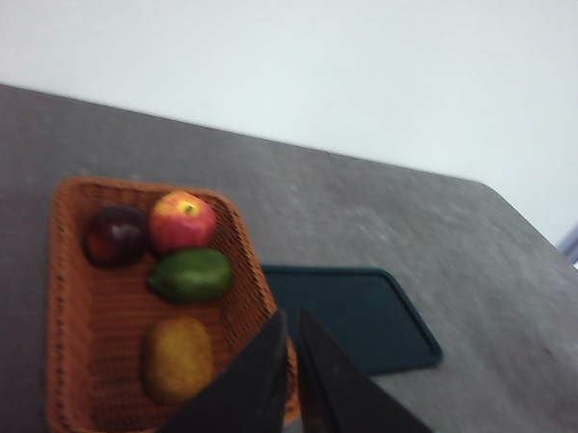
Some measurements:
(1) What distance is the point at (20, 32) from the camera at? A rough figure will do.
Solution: 0.62 m
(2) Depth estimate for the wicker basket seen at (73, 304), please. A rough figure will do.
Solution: 0.36 m
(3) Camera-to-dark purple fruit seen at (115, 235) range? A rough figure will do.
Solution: 0.43 m
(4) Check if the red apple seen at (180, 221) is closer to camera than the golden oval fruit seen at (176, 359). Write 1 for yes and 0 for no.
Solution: 0
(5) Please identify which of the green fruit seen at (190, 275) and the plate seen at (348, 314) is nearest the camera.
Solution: the green fruit
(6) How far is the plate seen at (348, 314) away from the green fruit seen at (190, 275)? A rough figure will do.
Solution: 0.22 m
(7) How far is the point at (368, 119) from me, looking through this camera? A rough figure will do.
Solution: 0.94 m
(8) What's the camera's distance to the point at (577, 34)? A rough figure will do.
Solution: 0.99 m
